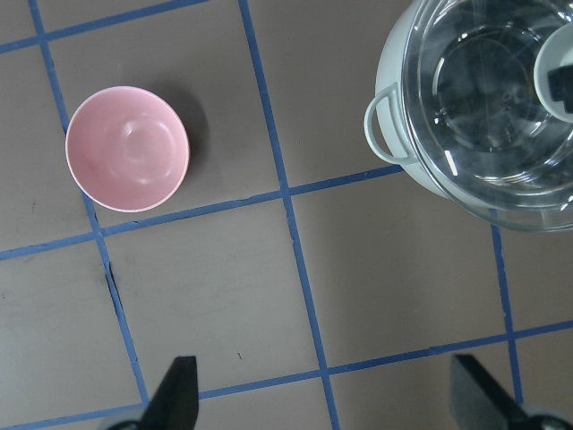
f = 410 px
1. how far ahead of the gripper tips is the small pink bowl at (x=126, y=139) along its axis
Close to 34.3 centimetres.
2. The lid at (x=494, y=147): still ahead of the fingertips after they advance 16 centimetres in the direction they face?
yes
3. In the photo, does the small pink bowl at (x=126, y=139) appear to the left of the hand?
yes
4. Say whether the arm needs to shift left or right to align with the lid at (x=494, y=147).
I'm going with right.
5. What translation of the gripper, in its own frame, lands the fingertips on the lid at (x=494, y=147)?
You'd move 21.1 centimetres right, 10.1 centimetres up and 29.9 centimetres forward.
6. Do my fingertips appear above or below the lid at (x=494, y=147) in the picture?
The fingertips appear below the lid at (x=494, y=147) in the picture.
